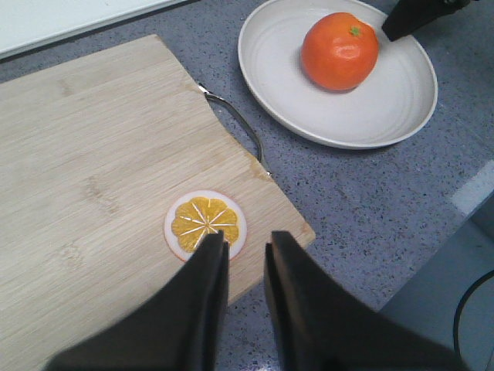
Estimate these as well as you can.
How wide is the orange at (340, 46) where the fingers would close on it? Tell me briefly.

Width-wise, the orange at (340, 46) comes in at 2.8 inches.

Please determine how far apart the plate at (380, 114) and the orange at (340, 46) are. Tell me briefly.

The real-world distance between the plate at (380, 114) and the orange at (340, 46) is approximately 3.3 inches.

